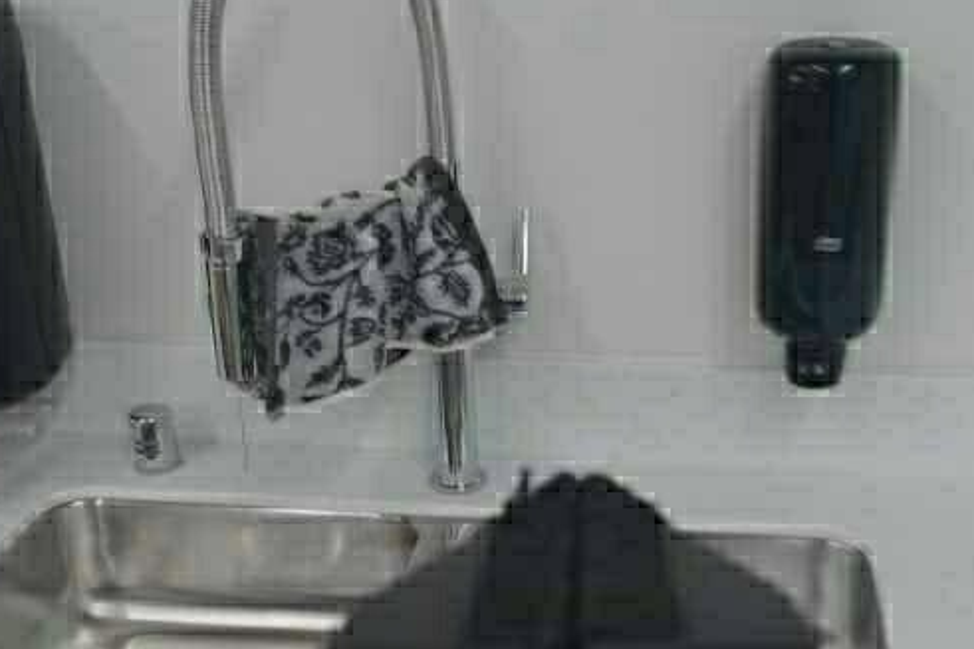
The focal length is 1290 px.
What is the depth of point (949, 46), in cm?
104.5
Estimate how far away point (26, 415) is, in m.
1.232
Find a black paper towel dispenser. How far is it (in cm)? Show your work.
Position in the image: (834, 104)
Edges: (807, 387), (838, 38)
Size in pixels = sqrt((838 - 807)^2 + (387 - 38)^2) = 350 px
Real size: about 28.5 cm
Depth = focal length * real size / size in pixels = 1290 * 28.5 / 350 = 105.0 cm
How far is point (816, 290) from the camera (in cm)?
104.2
